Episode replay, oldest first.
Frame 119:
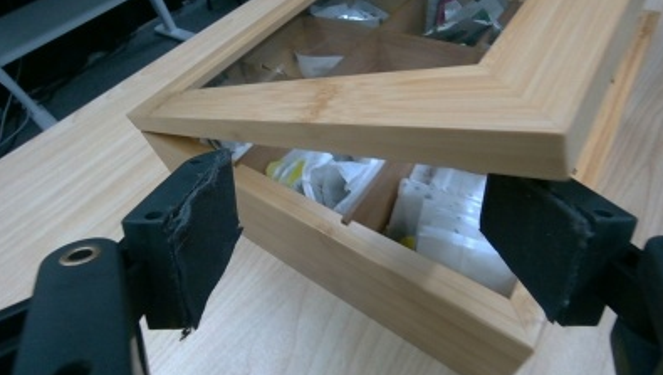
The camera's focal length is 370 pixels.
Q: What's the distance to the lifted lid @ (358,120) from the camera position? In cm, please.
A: 8 cm
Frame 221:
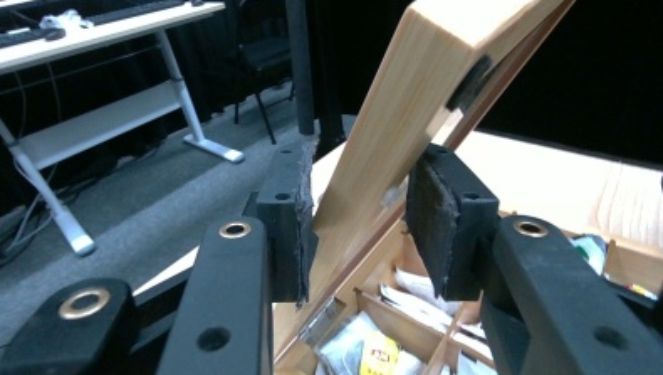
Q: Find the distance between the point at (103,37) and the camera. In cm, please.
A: 128 cm
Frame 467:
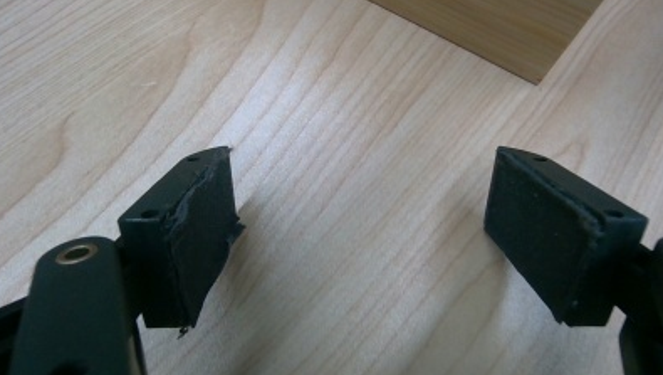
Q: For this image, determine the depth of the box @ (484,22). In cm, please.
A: 12 cm
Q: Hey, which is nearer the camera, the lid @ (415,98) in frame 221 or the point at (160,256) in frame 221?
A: the lid @ (415,98) in frame 221
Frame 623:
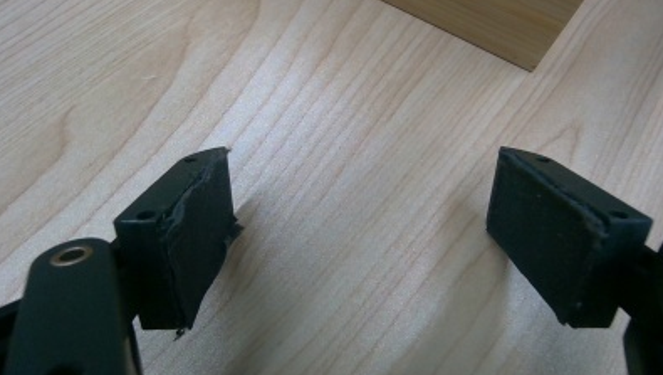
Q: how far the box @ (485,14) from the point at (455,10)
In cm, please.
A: 1 cm
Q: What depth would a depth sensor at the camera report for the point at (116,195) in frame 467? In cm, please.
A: 11 cm
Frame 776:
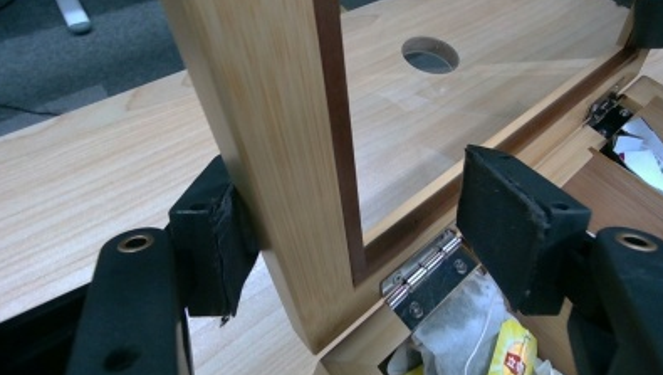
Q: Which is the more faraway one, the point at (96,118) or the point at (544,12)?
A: the point at (544,12)
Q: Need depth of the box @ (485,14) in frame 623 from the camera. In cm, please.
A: 12 cm
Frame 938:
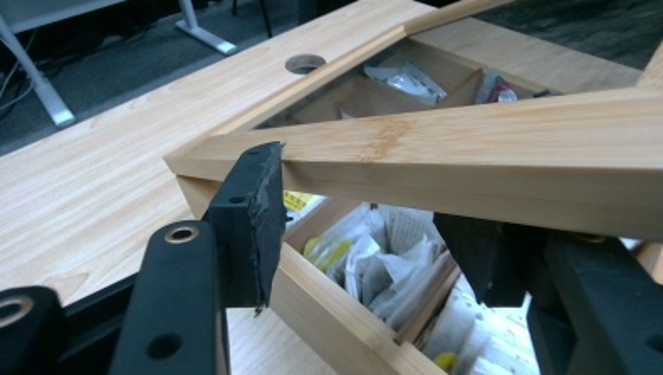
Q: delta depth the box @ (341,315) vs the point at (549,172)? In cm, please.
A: 9 cm
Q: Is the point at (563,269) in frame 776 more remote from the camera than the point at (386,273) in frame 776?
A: nope
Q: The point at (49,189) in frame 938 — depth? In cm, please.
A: 31 cm
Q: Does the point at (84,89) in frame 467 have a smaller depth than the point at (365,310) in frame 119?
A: yep
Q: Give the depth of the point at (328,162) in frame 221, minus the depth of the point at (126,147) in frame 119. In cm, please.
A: 22 cm
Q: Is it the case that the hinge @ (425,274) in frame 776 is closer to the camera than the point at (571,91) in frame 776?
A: yep
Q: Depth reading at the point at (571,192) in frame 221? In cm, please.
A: 43 cm
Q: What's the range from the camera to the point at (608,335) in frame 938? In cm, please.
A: 5 cm
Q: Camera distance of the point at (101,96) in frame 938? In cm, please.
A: 157 cm
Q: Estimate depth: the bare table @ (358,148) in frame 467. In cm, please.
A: 11 cm
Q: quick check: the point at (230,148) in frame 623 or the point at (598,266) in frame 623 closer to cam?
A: the point at (598,266) in frame 623
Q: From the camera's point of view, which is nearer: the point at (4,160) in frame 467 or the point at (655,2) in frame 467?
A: the point at (4,160) in frame 467
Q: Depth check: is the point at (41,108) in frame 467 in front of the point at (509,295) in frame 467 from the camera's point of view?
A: nope
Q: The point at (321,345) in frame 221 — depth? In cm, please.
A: 24 cm
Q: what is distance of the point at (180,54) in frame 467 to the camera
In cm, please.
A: 13 cm
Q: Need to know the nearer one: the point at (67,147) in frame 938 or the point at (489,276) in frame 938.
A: the point at (489,276) in frame 938
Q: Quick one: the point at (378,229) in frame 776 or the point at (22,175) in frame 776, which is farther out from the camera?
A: the point at (22,175) in frame 776
